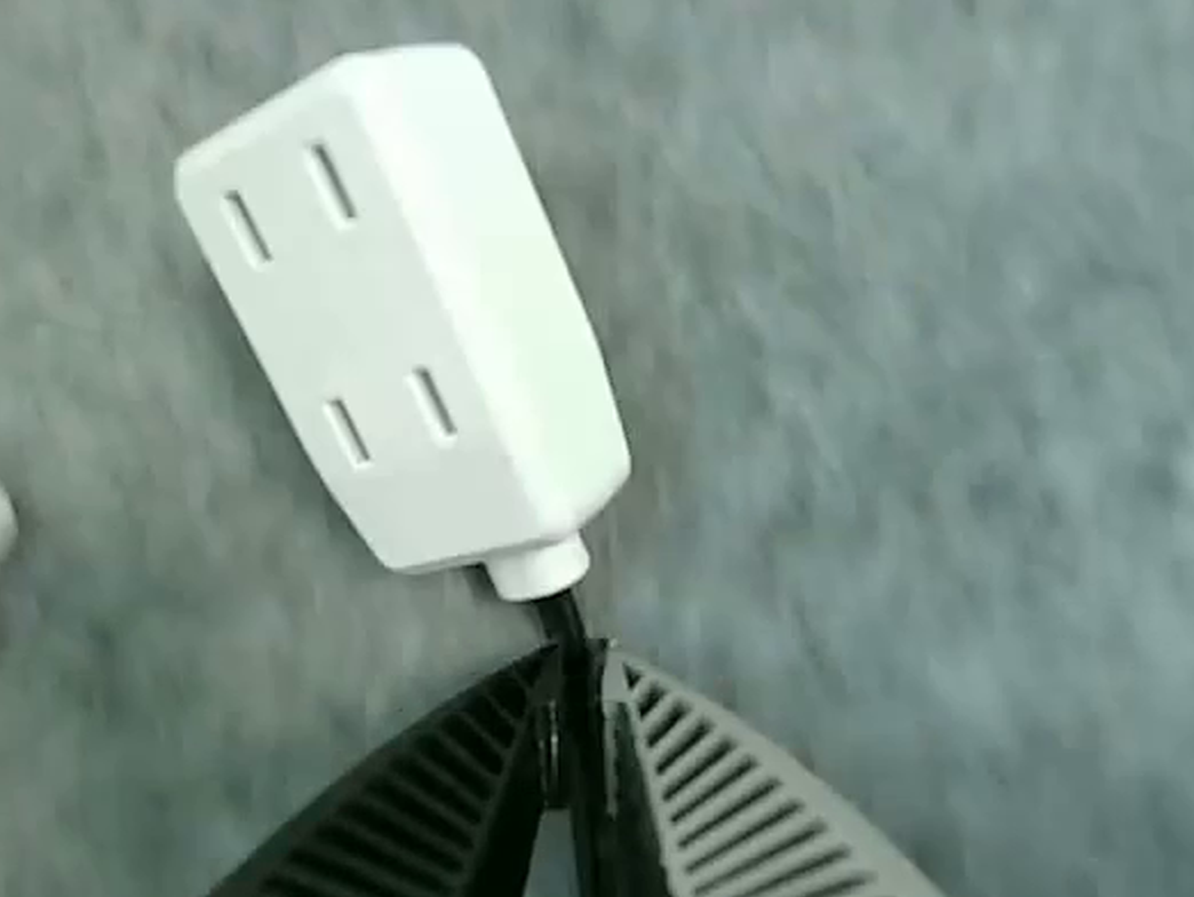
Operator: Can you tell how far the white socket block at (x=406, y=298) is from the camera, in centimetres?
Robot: 11.4 cm.
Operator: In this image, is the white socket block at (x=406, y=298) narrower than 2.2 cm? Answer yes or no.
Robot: No.
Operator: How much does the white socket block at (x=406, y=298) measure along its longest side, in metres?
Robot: 0.063 m.
